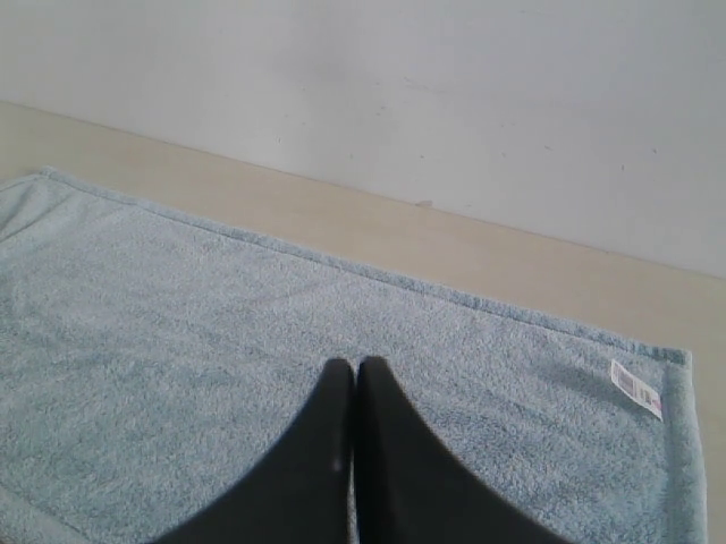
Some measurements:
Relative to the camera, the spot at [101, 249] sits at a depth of 54.8 centimeters.
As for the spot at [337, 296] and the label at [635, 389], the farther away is the spot at [337, 296].
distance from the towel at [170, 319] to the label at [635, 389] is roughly 36.5 centimeters
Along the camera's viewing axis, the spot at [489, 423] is 38.3 centimeters out.
